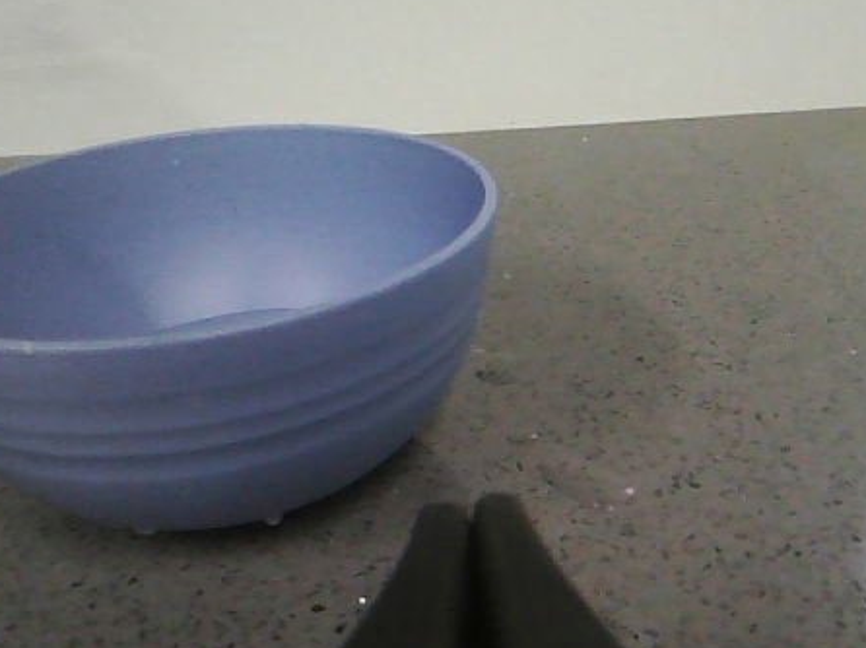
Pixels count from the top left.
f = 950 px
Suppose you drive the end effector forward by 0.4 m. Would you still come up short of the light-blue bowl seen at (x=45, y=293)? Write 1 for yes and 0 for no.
0
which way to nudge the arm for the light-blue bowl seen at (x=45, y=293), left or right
That's left.
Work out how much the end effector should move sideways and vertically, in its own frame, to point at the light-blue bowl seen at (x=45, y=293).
Move the gripper 0.124 m to the left and 0.022 m down.
